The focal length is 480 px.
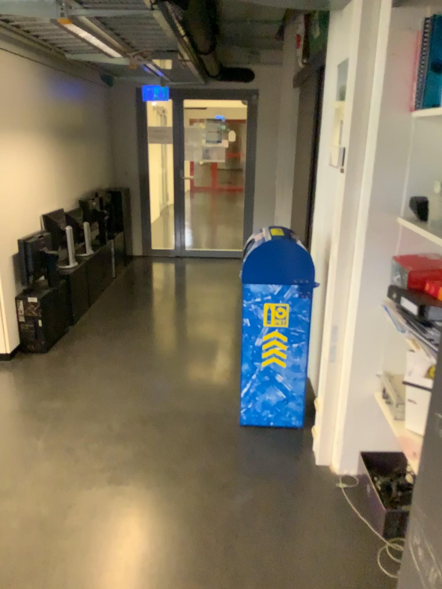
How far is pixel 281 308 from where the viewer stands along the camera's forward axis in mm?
2480

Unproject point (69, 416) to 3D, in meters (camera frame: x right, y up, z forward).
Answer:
(-0.87, -0.74, 2.78)

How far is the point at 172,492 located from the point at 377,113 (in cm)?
184

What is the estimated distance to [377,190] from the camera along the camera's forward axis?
194 cm

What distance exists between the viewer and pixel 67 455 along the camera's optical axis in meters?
2.44

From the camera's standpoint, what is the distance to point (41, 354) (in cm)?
357

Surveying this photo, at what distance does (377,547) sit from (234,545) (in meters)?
0.56

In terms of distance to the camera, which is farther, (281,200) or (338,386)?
(281,200)

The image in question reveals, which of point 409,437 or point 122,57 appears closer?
point 409,437

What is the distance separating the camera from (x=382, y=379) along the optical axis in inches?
81.5

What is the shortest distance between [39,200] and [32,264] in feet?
1.85

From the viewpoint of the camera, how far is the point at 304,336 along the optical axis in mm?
2539

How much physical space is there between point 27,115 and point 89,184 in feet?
4.92

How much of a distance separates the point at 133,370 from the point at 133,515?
53.2 inches

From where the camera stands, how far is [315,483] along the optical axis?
7.45ft

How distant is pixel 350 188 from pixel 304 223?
83.9 inches

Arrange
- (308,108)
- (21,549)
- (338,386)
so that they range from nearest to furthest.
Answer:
(21,549)
(338,386)
(308,108)

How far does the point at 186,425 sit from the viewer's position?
271 cm

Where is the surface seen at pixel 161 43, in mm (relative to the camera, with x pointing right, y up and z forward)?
(-367, 1523, 3002)

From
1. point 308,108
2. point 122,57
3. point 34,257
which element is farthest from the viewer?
point 308,108

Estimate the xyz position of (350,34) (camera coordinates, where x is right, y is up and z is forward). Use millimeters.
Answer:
(630, 1231, 2338)

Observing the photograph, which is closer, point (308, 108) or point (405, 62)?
point (405, 62)

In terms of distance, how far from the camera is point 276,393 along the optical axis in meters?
2.63
